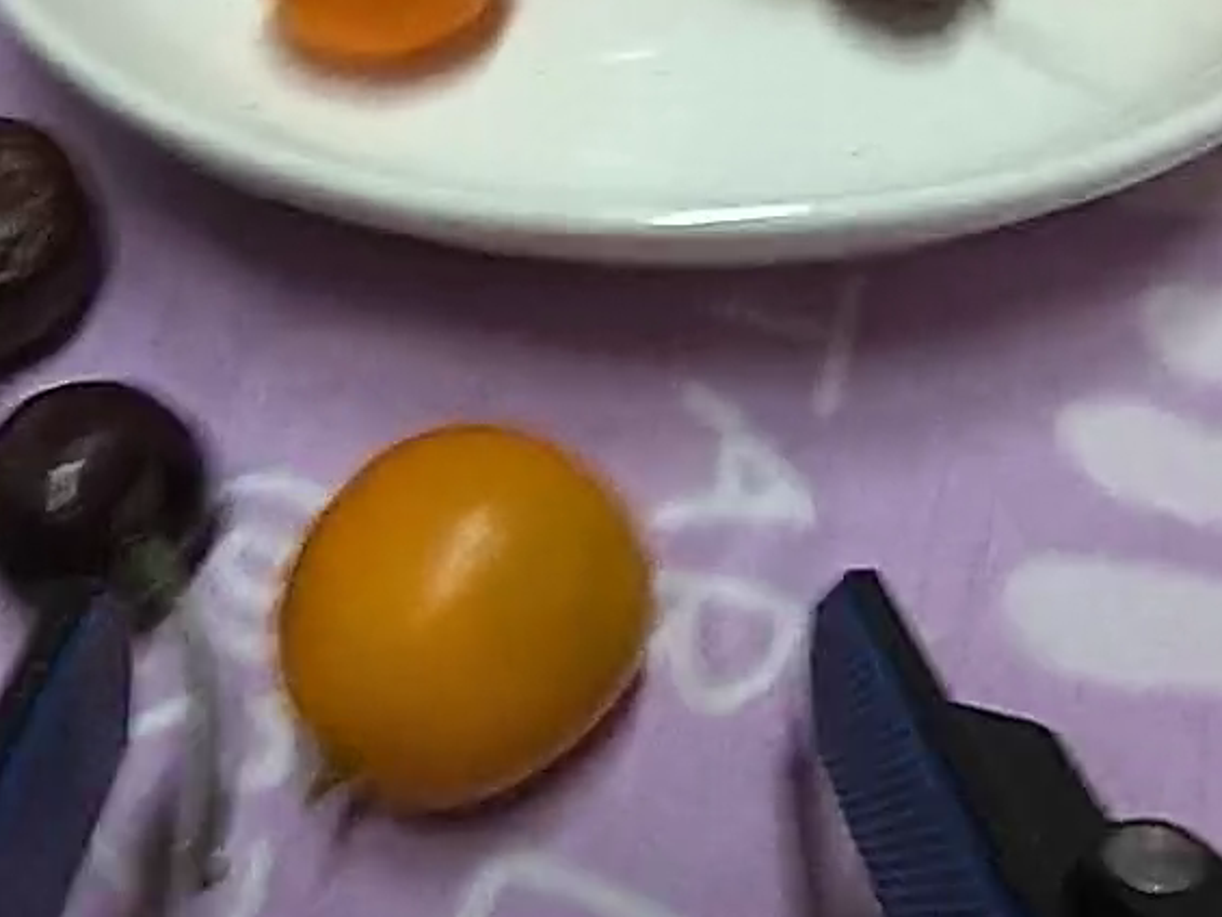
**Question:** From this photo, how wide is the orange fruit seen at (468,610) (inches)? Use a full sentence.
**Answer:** A grasp on the orange fruit seen at (468,610) requires a jaw opening of about 1.5 inches.

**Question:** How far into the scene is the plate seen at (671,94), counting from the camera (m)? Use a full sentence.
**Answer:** The distance from the camera to the plate seen at (671,94) is 0.190 metres.

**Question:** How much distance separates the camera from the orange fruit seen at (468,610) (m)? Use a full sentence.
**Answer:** The distance between the lens and the orange fruit seen at (468,610) is 0.122 metres.

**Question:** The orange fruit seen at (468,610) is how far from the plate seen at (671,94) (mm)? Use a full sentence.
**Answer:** The vector from the plate seen at (671,94) to the orange fruit seen at (468,610) has a length of 93 millimetres.

